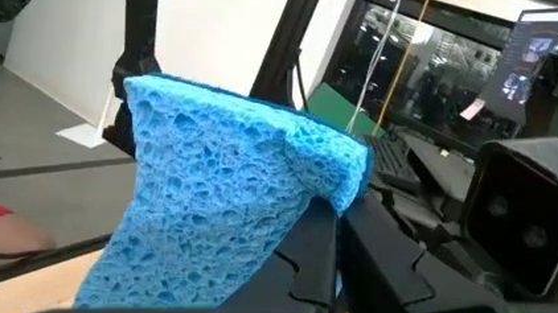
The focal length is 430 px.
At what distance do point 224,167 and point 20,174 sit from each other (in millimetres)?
2497

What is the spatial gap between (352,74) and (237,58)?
3.349 ft

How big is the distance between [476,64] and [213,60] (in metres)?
1.870

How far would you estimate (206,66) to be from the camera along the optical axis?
9.438 ft

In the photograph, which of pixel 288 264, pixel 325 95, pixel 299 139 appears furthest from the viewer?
pixel 325 95

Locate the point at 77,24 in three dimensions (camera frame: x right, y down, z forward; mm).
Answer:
(-1435, -945, 3089)

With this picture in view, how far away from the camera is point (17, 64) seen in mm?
3391

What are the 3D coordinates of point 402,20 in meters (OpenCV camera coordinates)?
(0.928, -1.021, 3.137)

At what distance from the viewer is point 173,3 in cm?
278.6

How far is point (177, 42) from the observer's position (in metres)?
2.864

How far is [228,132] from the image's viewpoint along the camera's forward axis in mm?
112

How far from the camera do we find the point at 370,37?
128.08 inches

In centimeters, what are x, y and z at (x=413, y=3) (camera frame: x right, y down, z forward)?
(99.2, -113.2, 308.0)

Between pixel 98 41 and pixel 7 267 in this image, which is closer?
pixel 7 267

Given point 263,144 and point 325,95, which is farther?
point 325,95

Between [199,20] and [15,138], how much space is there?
1.304 meters

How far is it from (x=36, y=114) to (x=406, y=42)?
2690mm

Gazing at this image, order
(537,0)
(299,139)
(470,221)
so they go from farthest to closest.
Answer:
(537,0)
(470,221)
(299,139)

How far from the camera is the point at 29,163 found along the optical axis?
2.375m

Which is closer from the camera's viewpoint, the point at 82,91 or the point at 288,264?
the point at 288,264

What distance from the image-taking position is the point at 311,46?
3259mm

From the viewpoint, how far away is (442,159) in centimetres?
123.7

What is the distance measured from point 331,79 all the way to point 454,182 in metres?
2.536
